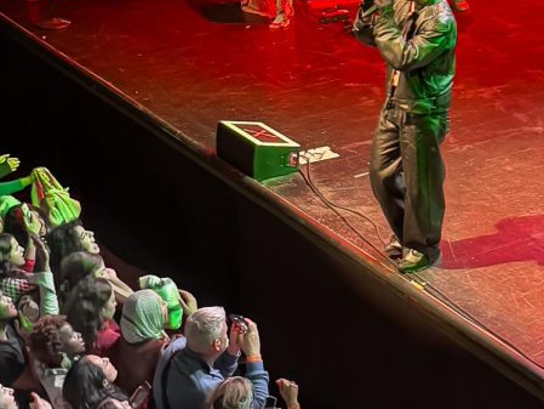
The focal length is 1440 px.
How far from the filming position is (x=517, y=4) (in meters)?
10.6

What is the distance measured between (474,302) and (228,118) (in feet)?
9.21

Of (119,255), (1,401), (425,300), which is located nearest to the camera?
(1,401)

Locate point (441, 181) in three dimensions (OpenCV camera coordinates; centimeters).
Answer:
(74, -10, 629)

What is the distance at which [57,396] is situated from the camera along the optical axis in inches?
216

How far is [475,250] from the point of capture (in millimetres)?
6754

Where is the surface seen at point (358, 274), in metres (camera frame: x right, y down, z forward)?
(0.40, 0.33, 6.72)

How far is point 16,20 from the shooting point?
11.0 m

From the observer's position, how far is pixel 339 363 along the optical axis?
7.08 m

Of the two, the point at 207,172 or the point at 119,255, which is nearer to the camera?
the point at 207,172

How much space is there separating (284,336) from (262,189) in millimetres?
781

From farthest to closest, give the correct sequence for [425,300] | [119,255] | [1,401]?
[119,255], [425,300], [1,401]

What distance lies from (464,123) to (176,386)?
3.36m

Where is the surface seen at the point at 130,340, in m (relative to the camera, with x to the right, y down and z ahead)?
(-0.58, 0.56, 5.90)

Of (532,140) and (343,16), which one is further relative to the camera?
(343,16)

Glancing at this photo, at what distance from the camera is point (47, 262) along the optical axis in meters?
6.48

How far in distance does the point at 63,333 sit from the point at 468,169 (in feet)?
9.67

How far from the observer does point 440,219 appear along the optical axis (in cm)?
644

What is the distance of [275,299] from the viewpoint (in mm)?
7618

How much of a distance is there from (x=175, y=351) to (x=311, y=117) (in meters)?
3.23

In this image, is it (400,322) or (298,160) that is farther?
(298,160)

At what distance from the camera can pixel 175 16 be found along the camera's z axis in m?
10.9

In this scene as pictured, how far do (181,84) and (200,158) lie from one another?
1.29 m
